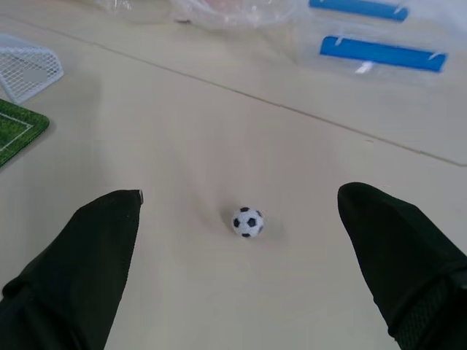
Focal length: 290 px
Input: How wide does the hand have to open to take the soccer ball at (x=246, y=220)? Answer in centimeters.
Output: About 2.2 centimeters across.
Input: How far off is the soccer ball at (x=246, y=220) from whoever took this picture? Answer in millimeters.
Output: 203 millimeters from the camera.
